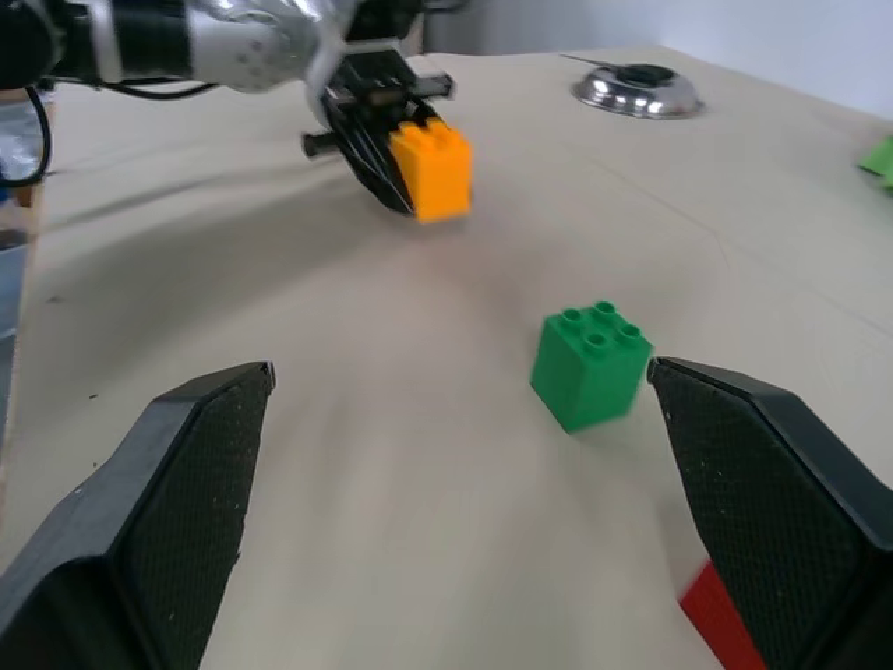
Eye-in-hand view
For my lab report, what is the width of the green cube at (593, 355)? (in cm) 5.3 cm.
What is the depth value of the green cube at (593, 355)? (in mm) 204 mm.
